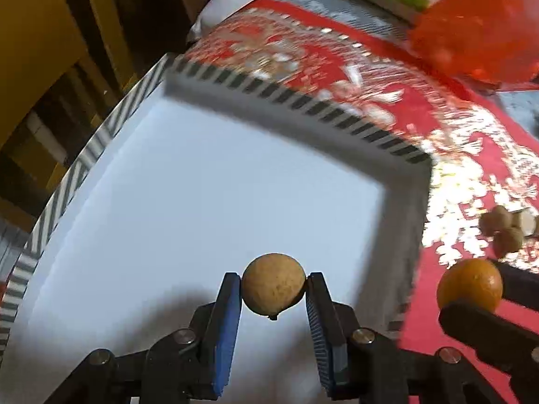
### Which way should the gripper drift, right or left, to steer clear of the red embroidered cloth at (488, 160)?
left

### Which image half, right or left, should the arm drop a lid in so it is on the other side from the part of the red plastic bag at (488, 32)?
left

